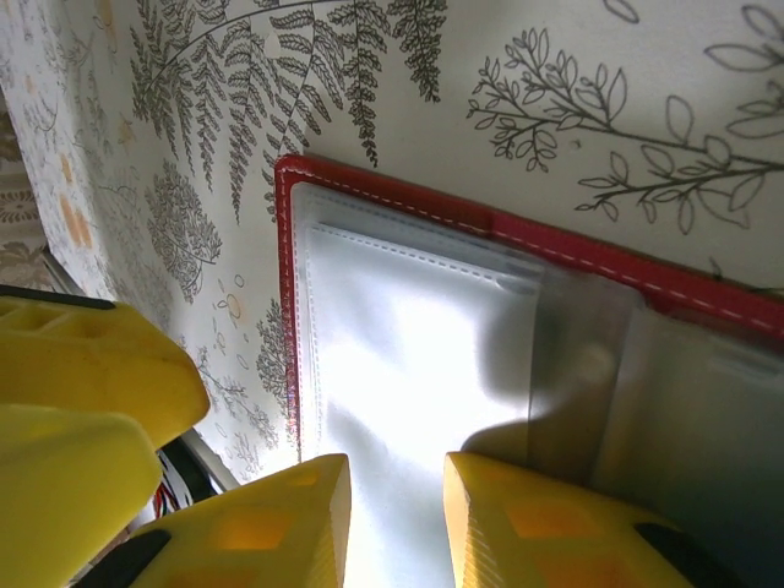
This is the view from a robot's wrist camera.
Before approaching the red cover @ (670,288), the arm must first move 1.3 in right and 1.9 in up.
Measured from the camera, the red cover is 2.3 in away.
